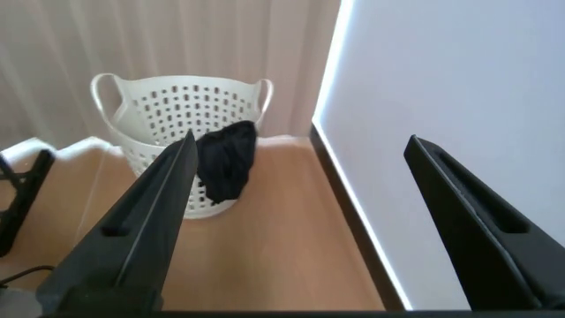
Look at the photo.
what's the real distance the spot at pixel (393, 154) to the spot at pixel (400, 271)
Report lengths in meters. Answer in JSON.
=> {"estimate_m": 0.288}
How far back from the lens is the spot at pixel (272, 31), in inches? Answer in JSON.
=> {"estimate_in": 35.2}
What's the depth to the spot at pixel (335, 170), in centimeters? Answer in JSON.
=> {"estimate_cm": 101.8}
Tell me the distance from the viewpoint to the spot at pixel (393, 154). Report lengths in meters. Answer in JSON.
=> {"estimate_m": 0.696}
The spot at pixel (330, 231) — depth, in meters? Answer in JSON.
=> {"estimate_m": 0.923}
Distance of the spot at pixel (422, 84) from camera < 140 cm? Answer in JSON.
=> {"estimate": true}
